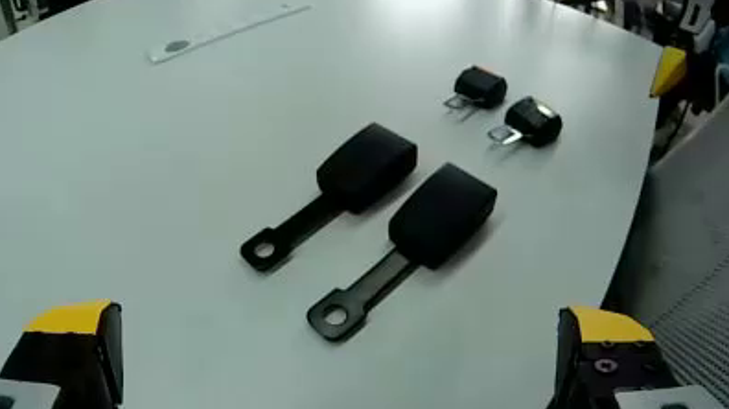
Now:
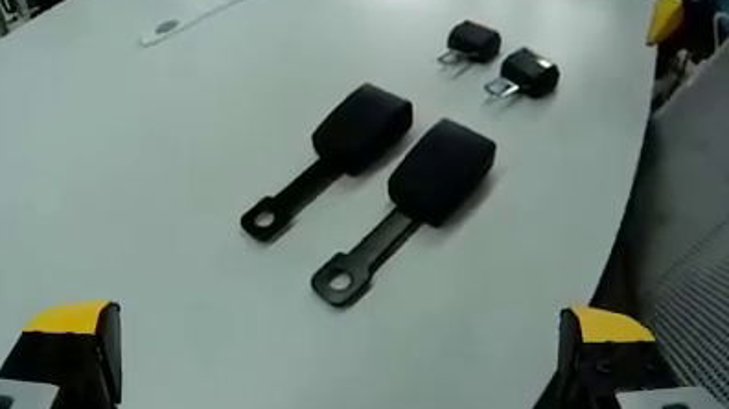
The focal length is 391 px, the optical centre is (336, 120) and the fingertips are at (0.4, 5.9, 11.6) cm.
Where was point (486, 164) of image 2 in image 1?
[486, 211]
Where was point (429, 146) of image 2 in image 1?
[432, 190]
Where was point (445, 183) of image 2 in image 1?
[444, 227]
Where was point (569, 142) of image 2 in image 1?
[568, 192]
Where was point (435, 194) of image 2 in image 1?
[434, 237]
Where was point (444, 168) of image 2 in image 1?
[444, 212]
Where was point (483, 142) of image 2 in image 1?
[484, 189]
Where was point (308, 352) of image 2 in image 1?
[300, 383]
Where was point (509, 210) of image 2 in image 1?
[505, 256]
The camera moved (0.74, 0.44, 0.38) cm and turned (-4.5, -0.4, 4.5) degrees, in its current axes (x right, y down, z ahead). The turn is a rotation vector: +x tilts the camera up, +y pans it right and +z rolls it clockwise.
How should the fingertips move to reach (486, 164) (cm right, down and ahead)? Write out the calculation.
Same point in image 1: (486, 211)
Lens distortion: small
Corrected for the turn = (486, 211) rotated by (4.5, 0.4, -4.5) degrees = (492, 167)
Shift in x = 492 − 486 = 6 px, too small to triangulate
Depth by eye ≈ 24.9 cm
Right of the camera ≈ 10.1 cm
Down from the camera ≈ 3.0 cm
From the fingertips = (right, down, depth) − fingertips = (10.1, 3.0, 24.9) − (0.4, 5.9, 11.6) = (9.7, -2.9, 13.3) cm
Between the fingers? no
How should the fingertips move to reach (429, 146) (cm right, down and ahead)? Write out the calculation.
Same point in image 1: (432, 190)
Lens distortion: small
Corrected for the turn = (432, 190) rotated by (4.5, 0.4, -4.5) degrees = (438, 151)
Shift in x = 438 − 429 = 9 px, too small to triangulate
Depth by eye ≈ 25.5 cm
Right of the camera = (x − centre x) × depth ÷ focal length = (429 − 336) × 25.5 ÷ 391 = 6.1 cm
Down from the camera = (y − centre y) × depth ÷ focal length = (146 − 120) × 25.5 ÷ 391 = 1.7 cm
From the fingertips = (right, down, depth) − fingertips = (6.1, 1.7, 25.5) − (0.4, 5.9, 11.6) = (5.7, -4.2, 13.9) cm
Between the fingers? no
